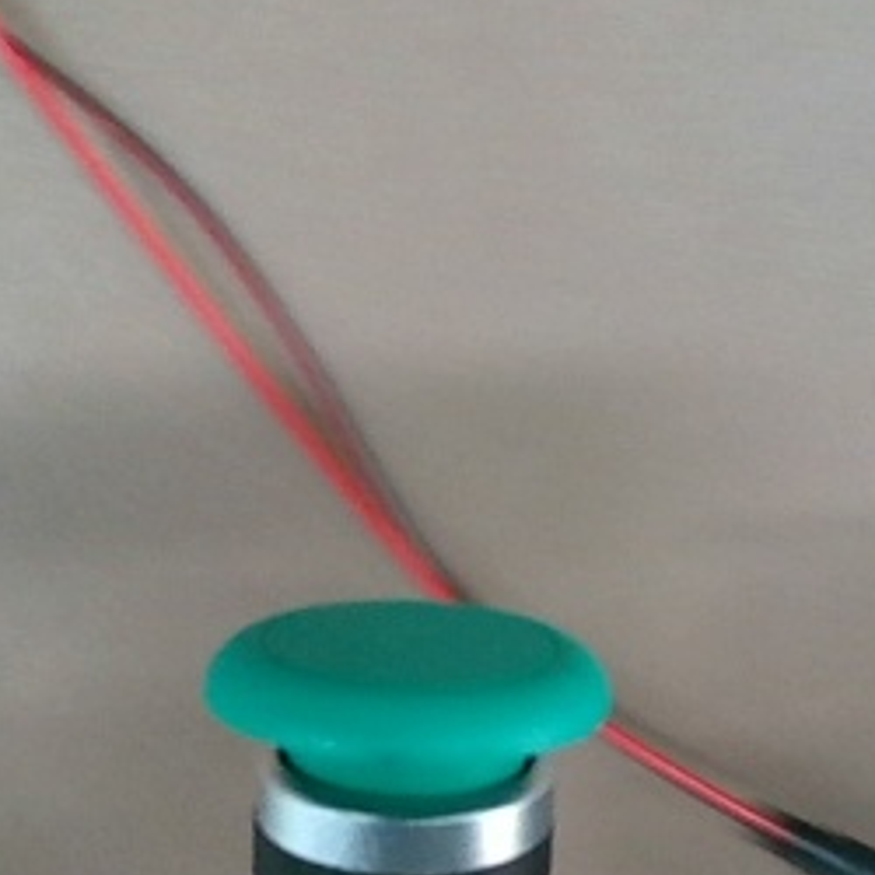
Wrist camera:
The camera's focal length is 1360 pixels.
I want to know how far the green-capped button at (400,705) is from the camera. 12.2 centimeters
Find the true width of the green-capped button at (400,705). 3.7 centimeters
